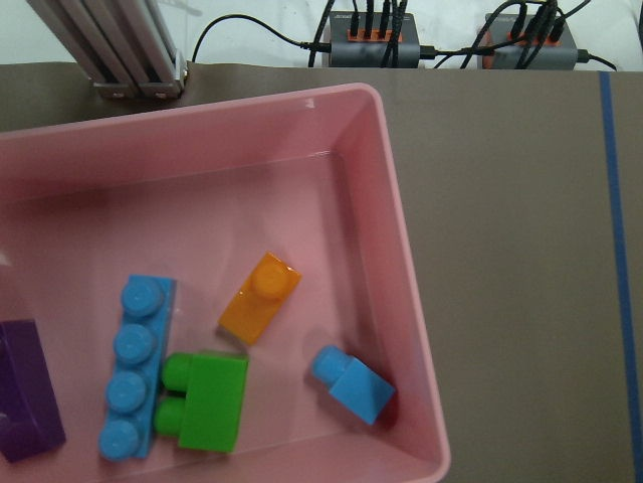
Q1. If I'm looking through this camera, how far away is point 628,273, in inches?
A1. 15.6

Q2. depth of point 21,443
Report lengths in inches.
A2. 12.4

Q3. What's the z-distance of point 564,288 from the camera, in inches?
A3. 15.3

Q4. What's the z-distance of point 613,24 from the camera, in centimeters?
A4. 55.0

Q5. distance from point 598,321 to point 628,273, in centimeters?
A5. 5.1

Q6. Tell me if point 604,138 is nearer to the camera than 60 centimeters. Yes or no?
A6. Yes

